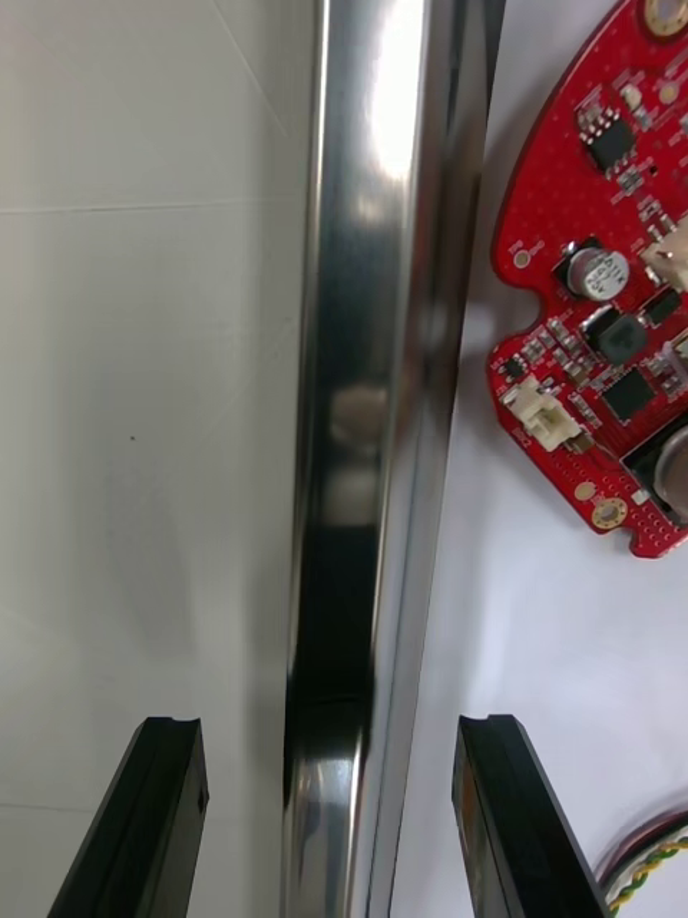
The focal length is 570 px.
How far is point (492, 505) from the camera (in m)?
0.10
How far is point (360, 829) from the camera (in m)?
0.09
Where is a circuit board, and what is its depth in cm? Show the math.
Position in the image: (598, 208)
Endpoints: (587, 42), (587, 522)
Apparent size = 522 − 42 = 480 px
Physical size ≈ 6.7 cm
Distance = focal length × physical size / apparent size = 570 × 6.7 / 480 = 8.0 cm
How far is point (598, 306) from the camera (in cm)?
7.8
